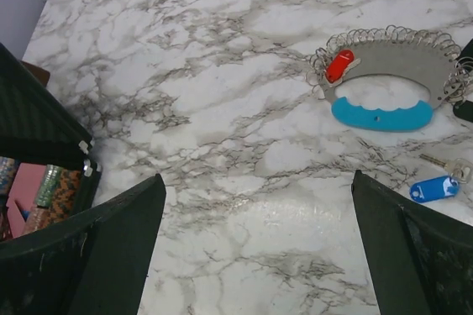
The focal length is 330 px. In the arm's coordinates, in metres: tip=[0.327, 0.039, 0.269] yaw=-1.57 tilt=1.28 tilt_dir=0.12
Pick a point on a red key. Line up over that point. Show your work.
Red key: pixel (342, 60)
Spot straight below the gripper: (354, 235)
Offset right in the picture: about 0.010 m (measured in the arm's xy plane; from this camera angle, the point appears left of the landing spot)
Offset up in the picture: about 0.219 m
Picture right, in the arm's axes = (cos(yaw), sin(yaw)) = (cos(-1.57), sin(-1.57)) = (0.001, -1.000)
Picture up, in the arm's axes = (-sin(yaw), cos(yaw)) = (1.000, 0.001)
Move = offset right * picture right + offset up * picture up = 0.010 * (0.001, -1.000) + 0.219 * (1.000, 0.001) = (0.219, -0.010) m
Goal = tip + move = (0.327, 0.039) + (0.219, -0.010) = (0.546, 0.029) m
Length of the move = sqrt(0.219^2 + (-0.010)^2) = 0.219 m
Lined up already (within 0.02 m)? 0.219 >= 0.02, so no
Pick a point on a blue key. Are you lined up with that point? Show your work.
Blue key: pixel (445, 186)
Spot straight below the gripper: (354, 235)
Offset right in the picture: about 0.100 m
Offset up in the picture: about 0.043 m
Picture right, in the arm's axes = (cos(yaw), sin(yaw)) = (cos(-1.57), sin(-1.57)) = (0.001, -1.000)
Picture up, in the arm's axes = (-sin(yaw), cos(yaw)) = (1.000, 0.001)
Move = offset right * picture right + offset up * picture up = 0.100 * (0.001, -1.000) + 0.043 * (1.000, 0.001) = (0.043, -0.100) m
Goal = tip + move = (0.327, 0.039) + (0.043, -0.100) = (0.370, -0.061) m
Length of the move = sqrt(0.043^2 + (-0.100)^2) = 0.109 m
Lined up (within 0.02 m)? 0.109 >= 0.02, so no
